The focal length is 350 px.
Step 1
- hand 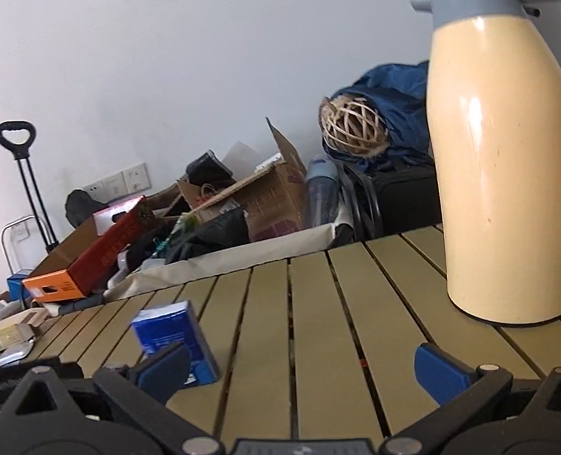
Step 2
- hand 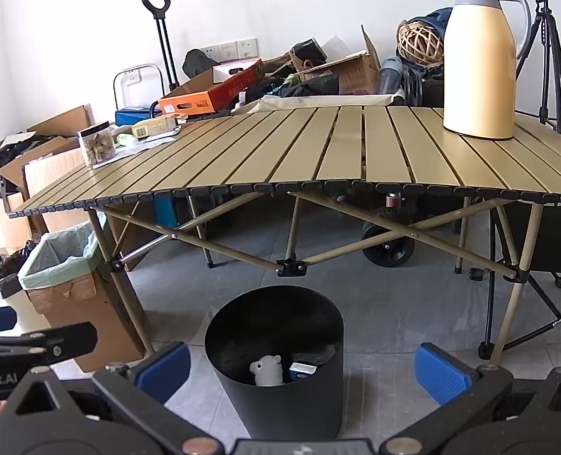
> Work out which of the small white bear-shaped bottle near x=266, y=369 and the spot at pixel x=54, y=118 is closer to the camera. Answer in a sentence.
Between the small white bear-shaped bottle near x=266, y=369 and the spot at pixel x=54, y=118, the one more in the foreground is the small white bear-shaped bottle near x=266, y=369.
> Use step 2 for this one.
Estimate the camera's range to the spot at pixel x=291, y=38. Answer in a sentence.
The scene depth at the spot at pixel x=291, y=38 is 1292 mm.
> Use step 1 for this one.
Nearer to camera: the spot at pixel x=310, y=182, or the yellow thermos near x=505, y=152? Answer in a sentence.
Of the spot at pixel x=310, y=182 and the yellow thermos near x=505, y=152, the shallower in depth is the yellow thermos near x=505, y=152.
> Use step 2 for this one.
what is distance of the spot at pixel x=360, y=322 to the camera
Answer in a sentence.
The scene depth at the spot at pixel x=360, y=322 is 854 mm.
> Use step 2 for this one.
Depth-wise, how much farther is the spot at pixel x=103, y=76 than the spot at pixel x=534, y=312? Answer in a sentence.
Along the viewing axis, the spot at pixel x=103, y=76 lies beyond the spot at pixel x=534, y=312 by 743 mm.
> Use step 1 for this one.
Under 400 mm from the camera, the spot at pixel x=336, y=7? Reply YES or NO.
NO.
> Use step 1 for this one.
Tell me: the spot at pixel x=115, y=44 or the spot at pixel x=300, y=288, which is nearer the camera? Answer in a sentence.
Measured from the camera, the closer of the spot at pixel x=115, y=44 and the spot at pixel x=300, y=288 is the spot at pixel x=300, y=288.
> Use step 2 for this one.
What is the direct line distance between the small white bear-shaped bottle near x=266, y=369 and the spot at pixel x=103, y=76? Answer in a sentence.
The small white bear-shaped bottle near x=266, y=369 and the spot at pixel x=103, y=76 are 1640 mm apart.
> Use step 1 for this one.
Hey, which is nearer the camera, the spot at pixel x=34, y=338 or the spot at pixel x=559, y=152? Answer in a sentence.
Weighing the spot at pixel x=34, y=338 against the spot at pixel x=559, y=152 for camera distance, the nearer is the spot at pixel x=559, y=152.
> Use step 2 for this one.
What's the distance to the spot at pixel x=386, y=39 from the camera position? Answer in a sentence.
The spot at pixel x=386, y=39 has a depth from the camera of 1210 mm.
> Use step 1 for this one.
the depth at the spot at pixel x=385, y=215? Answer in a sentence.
From the look of it, the spot at pixel x=385, y=215 is 595 mm from the camera.
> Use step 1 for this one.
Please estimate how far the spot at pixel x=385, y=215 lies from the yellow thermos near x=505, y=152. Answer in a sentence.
The segment joining the spot at pixel x=385, y=215 and the yellow thermos near x=505, y=152 has a length of 394 mm.
